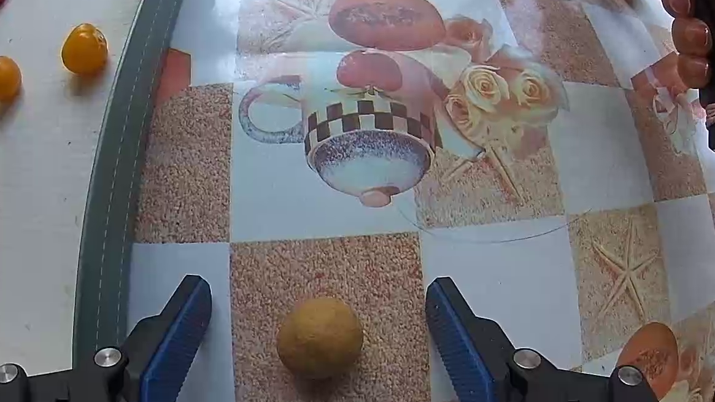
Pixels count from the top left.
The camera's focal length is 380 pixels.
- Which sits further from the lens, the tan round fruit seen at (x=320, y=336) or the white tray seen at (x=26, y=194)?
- the white tray
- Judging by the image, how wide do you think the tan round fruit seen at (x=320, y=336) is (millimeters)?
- approx. 25 millimeters
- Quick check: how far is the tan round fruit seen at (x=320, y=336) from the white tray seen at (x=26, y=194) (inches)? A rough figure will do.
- approx. 5 inches
